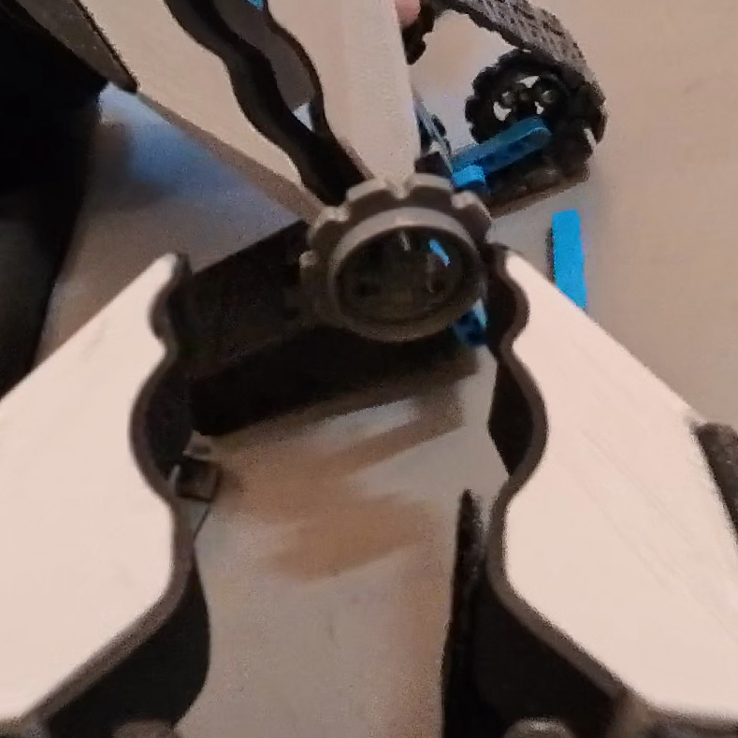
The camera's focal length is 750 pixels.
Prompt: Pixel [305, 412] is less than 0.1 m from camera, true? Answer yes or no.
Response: No

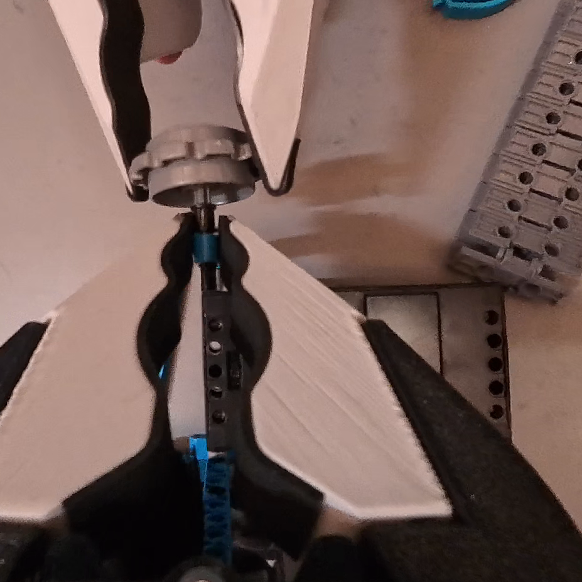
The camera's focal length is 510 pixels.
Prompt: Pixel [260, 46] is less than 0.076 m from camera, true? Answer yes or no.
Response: No

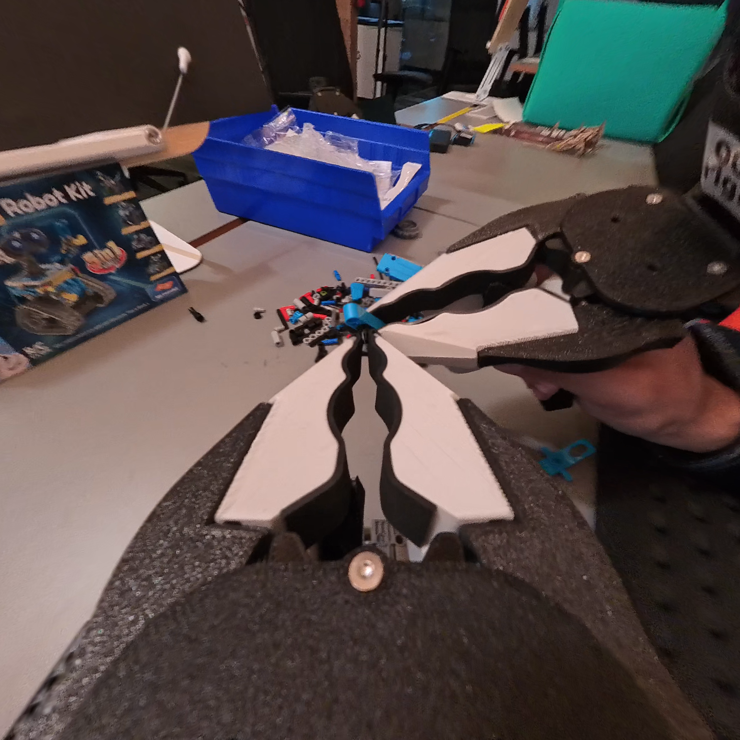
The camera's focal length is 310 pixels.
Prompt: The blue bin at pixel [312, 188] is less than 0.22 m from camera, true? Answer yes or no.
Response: No

